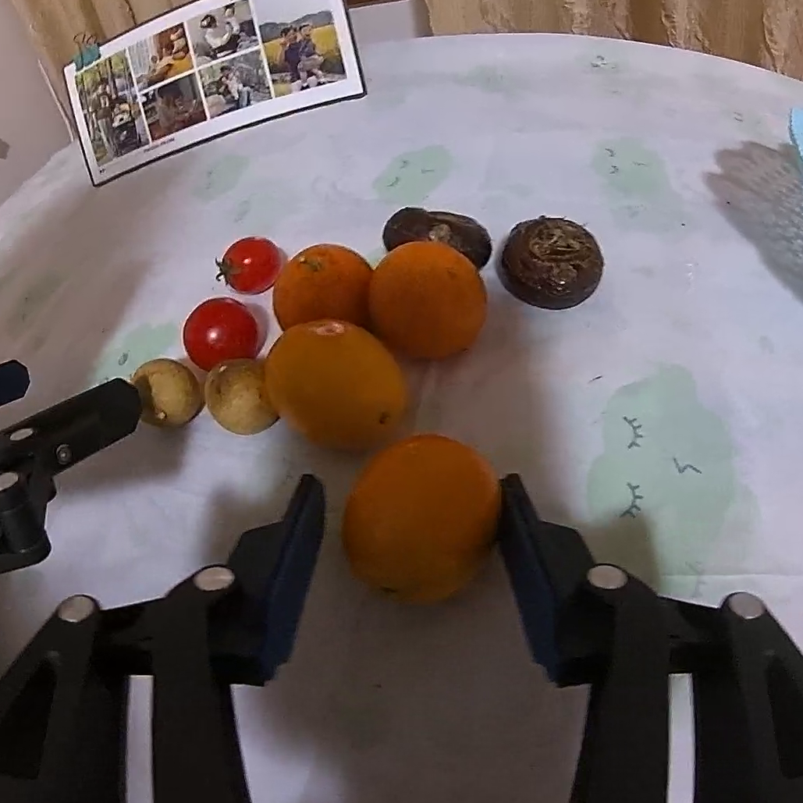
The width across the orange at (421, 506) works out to 3.5 cm.
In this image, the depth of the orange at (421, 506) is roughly 10.2 cm.
